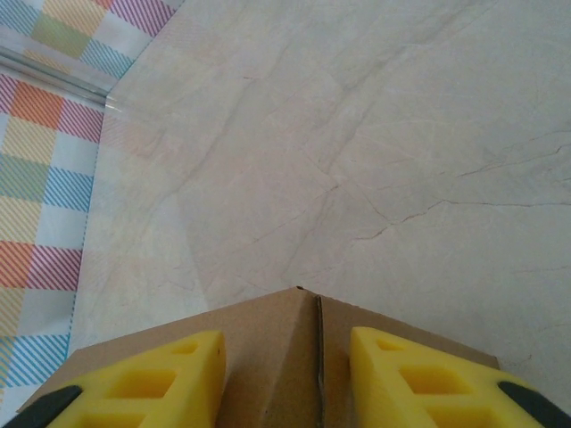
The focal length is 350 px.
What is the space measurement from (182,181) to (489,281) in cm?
37.0

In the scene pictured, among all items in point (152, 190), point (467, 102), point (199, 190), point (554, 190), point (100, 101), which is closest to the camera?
point (554, 190)

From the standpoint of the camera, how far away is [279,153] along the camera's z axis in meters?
0.329

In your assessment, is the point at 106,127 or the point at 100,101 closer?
the point at 106,127

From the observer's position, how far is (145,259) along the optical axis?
0.489m

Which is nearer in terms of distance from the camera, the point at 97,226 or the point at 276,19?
the point at 276,19

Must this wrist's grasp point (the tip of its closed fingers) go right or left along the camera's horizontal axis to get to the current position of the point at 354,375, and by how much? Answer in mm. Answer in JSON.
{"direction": "right", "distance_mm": 17}

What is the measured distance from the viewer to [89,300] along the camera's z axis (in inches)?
24.47

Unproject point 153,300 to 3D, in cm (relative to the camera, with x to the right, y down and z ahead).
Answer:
(-16.3, 10.9, 44.8)

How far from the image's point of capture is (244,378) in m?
0.087

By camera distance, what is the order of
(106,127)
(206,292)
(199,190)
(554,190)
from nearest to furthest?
(554,190) → (206,292) → (199,190) → (106,127)

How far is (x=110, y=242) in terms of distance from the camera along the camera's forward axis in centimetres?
60.3

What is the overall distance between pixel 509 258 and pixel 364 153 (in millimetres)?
119

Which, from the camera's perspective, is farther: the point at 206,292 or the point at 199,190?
the point at 199,190

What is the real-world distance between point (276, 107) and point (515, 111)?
0.691 ft

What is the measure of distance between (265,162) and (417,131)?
0.152 meters

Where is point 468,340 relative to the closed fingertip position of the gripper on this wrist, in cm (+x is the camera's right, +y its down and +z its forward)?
(9.9, 3.2, 9.4)

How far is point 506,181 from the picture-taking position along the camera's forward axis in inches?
7.45

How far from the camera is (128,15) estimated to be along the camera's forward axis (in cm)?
64.6

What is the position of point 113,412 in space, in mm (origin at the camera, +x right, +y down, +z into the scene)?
(-28, 33, 59)

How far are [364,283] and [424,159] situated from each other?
91 mm

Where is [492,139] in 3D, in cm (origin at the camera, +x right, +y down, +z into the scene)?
(12.1, -4.3, 19.8)

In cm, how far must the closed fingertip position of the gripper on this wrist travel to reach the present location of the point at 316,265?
18.0

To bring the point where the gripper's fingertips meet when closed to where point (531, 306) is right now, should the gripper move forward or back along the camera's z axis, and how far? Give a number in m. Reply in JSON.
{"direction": "forward", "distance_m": 0.078}

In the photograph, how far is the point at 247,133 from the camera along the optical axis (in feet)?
1.226

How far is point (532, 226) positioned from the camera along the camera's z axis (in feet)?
0.580

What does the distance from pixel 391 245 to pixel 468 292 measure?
0.178ft
